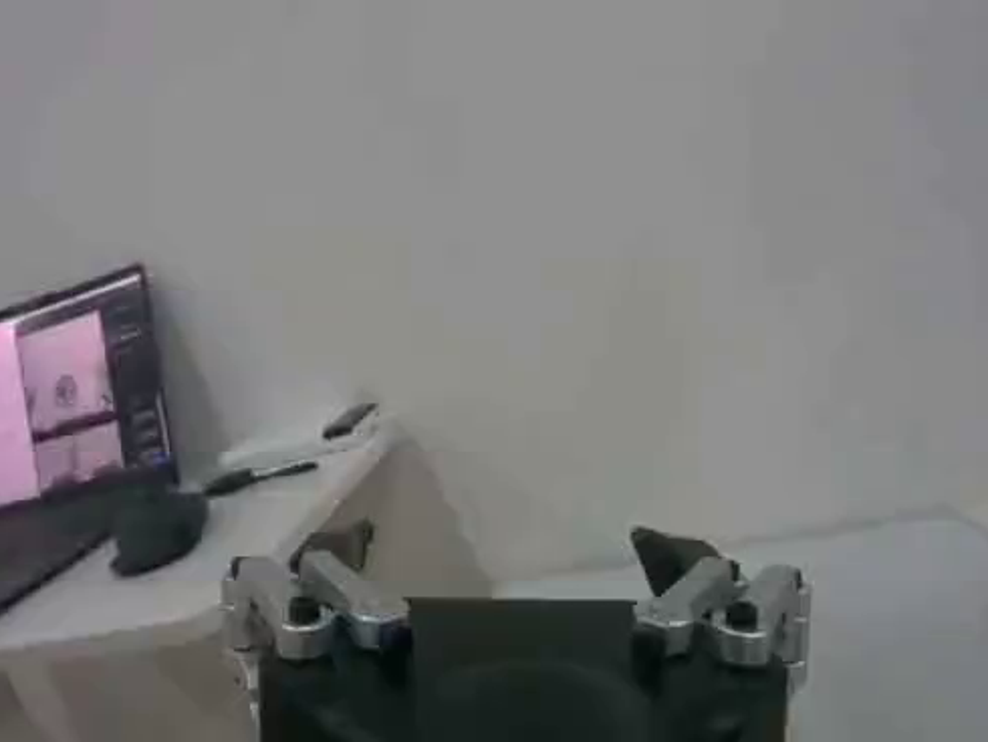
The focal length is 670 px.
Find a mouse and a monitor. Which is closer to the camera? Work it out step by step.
Mouse: pixel (160, 525), depth ≈ 52.7 cm
Monitor: pixel (43, 380), depth ≈ 79.2 cm
Compare the depths: 52.7 < 79.2
Answer: mouse
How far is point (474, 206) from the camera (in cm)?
65.9
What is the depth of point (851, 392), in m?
0.610
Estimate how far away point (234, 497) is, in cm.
63.1
